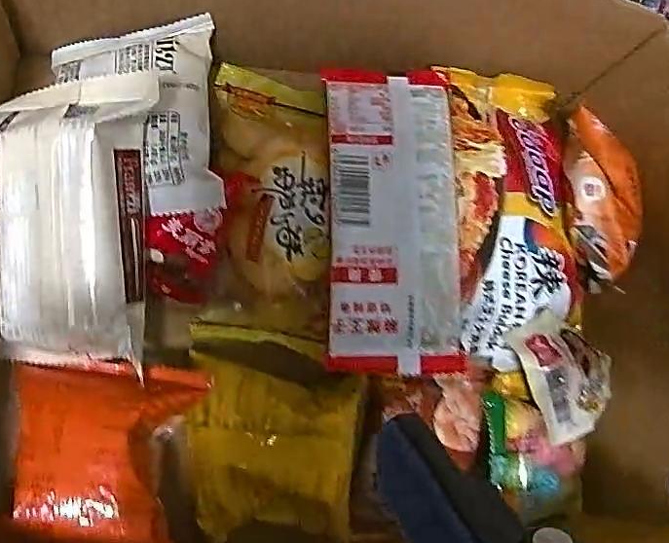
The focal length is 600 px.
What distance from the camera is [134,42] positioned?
0.240 m

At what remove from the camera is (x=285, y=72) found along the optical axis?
294 mm

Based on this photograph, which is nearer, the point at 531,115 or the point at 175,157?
the point at 175,157

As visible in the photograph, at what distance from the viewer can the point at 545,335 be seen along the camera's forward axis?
0.912ft

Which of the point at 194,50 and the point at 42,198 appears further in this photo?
the point at 194,50

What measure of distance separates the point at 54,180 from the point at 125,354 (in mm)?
73

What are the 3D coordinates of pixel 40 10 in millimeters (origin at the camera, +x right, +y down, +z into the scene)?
(-124, -117, 222)

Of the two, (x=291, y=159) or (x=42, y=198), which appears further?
(x=291, y=159)

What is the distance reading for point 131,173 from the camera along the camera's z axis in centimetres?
21.4

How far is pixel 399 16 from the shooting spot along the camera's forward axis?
0.260 metres

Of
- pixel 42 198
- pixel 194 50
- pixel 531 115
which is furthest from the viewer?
pixel 531 115

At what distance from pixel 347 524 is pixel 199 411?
85mm

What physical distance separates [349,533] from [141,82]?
8.33 inches

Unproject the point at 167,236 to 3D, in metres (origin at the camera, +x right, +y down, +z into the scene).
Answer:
(-0.067, -0.014, 0.234)

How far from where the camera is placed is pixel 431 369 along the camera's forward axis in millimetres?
249

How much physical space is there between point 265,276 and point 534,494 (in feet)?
0.542

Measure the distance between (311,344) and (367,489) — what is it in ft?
0.239

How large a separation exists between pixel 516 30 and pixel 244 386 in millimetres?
212

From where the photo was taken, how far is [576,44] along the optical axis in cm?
28.3

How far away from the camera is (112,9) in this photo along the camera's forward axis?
23.2cm

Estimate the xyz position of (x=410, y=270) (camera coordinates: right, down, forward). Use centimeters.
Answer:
(3.2, 0.0, 25.1)

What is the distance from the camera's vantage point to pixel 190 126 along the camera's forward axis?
23.0 centimetres

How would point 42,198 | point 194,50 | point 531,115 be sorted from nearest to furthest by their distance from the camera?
point 42,198 < point 194,50 < point 531,115
